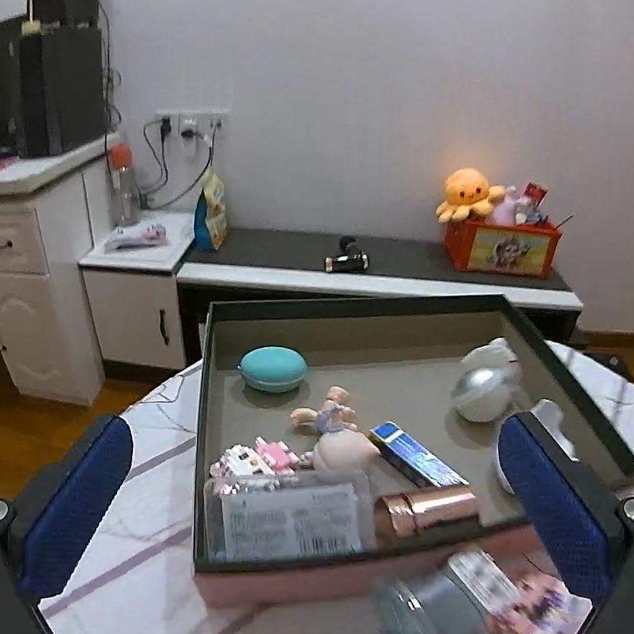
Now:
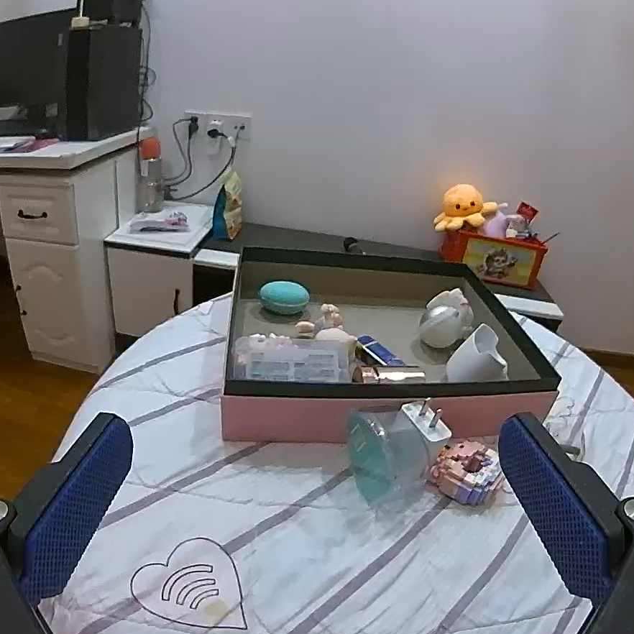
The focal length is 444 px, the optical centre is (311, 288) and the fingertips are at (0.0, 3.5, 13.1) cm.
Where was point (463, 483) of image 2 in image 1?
out of view
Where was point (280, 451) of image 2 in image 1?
[285, 618]
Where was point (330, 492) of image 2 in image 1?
out of view
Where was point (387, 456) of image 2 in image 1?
out of view
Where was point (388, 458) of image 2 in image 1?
out of view
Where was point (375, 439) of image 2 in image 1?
[413, 621]
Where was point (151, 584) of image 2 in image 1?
out of view
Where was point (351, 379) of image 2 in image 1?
[374, 532]
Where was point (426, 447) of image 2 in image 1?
[484, 618]
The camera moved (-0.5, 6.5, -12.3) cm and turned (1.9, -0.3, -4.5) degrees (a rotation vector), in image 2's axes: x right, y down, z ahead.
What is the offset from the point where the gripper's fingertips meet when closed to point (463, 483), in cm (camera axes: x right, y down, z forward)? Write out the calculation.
Match in image 1: out of view, so can't triangulate
Estimated depth: about 27.3 cm
Right of the camera: about 10.6 cm
Down from the camera: about 13.5 cm
From the fingertips = (right, down, depth) - fingertips = (10.6, 13.5, 27.3) - (0.0, 3.5, 13.1) = (10.6, 10.0, 14.2) cm
Between the fingers? no
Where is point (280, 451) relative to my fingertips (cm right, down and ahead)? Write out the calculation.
Match in image 1: (285, 618)
Lens distortion: too large to triangulate
Estimated depth: about 30.7 cm
Right of the camera: about -2.2 cm
Down from the camera: about 11.9 cm
From the fingertips = (right, down, depth) - fingertips = (-2.2, 11.9, 30.7) - (0.0, 3.5, 13.1) = (-2.2, 8.4, 17.6) cm
Between the fingers? no
